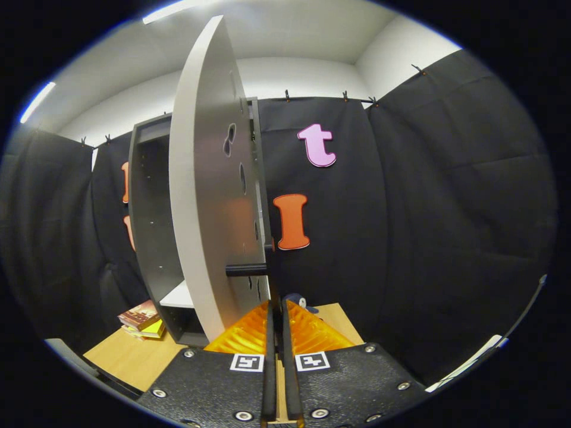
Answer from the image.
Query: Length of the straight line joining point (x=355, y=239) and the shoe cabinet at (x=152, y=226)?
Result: 868 millimeters
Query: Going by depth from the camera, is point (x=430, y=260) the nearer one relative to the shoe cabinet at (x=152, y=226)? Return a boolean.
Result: False
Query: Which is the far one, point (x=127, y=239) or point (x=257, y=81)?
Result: Point (x=257, y=81)
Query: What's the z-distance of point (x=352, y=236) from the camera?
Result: 917 millimeters
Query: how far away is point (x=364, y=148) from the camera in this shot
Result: 936 millimeters
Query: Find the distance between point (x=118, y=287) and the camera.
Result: 774 millimeters
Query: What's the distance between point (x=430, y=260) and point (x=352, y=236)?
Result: 439 millimeters
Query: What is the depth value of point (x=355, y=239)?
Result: 917 millimeters
